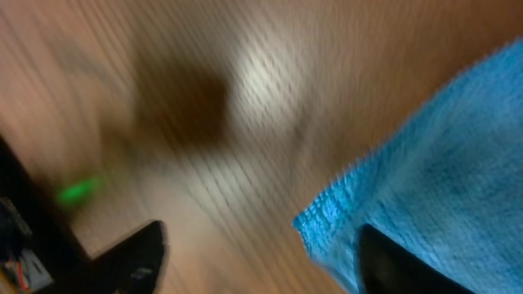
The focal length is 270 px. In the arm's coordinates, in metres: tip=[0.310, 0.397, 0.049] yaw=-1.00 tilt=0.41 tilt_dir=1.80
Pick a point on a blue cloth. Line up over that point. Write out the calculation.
Blue cloth: at (433, 188)
Going straight down, the gripper lands at: (301, 179)
Gap right in the picture ≈ 0.063 m
Gap up in the picture ≈ 0.007 m (as if seen from straight overhead; perspective puts the point's pixel below the landing spot)
Picture right, in the arm's axes = (cos(yaw), sin(yaw)) = (cos(-1.00), sin(-1.00)) = (0.540, -0.841)
Picture up, in the arm's axes = (-sin(yaw), cos(yaw)) = (0.841, 0.540)
Move = gap right * picture right + gap up * picture up = 0.063 * (0.540, -0.841) + 0.007 * (0.841, 0.540) = (0.040, -0.049) m
New position = tip + move = (0.310, 0.397) + (0.040, -0.049) = (0.350, 0.348) m
Distance to move = sqrt(0.040^2 + (-0.049)^2) = 0.063 m
Already lined up (within 0.02 m)? 0.063 >= 0.02, so no
